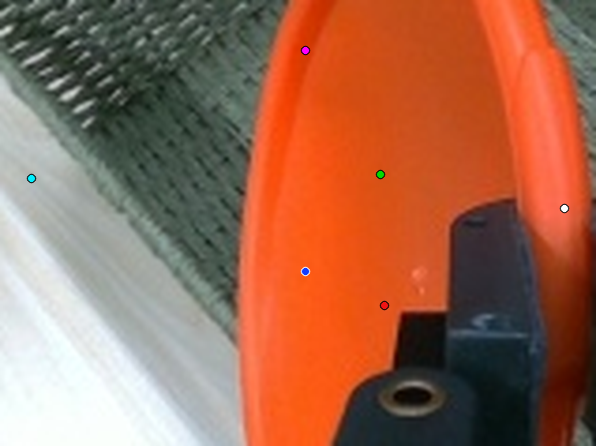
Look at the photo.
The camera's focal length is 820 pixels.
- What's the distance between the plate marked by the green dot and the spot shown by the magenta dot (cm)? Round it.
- About 4 cm.
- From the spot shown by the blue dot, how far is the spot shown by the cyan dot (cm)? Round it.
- About 26 cm.
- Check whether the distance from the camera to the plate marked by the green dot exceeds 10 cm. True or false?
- True.
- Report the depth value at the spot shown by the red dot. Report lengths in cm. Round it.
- About 21 cm.
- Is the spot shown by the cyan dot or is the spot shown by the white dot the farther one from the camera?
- The spot shown by the cyan dot.
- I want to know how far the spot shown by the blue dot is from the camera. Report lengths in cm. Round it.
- About 24 cm.
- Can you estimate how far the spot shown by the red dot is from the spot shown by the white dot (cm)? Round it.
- About 12 cm.
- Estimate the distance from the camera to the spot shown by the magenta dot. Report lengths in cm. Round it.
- About 23 cm.
